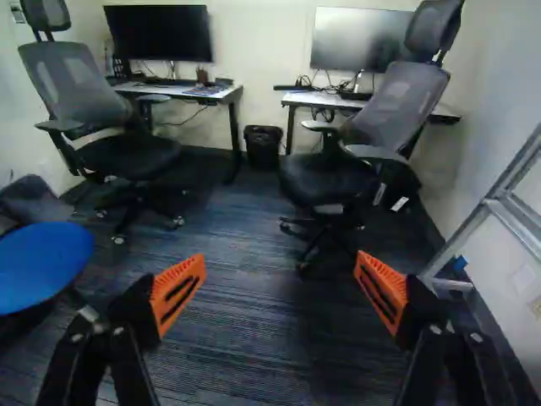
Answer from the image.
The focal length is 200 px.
camera range to the black bin at (263,143): 1.93 meters.
farther from camera (pixel (462,262) vs pixel (283,337)): Pixel (462,262).
farther of pixel (267,39) and pixel (399,326): Pixel (267,39).
distance pixel (265,245) to the black bin at (263,143): 1.05 meters.
d(pixel (283,337), pixel (462,262)): 1.14 meters.
depth at pixel (265,245): 1.36 meters.
depth at pixel (166,213): 1.44 meters.
pixel (498,312) depth from viewpoint: 0.94 meters.
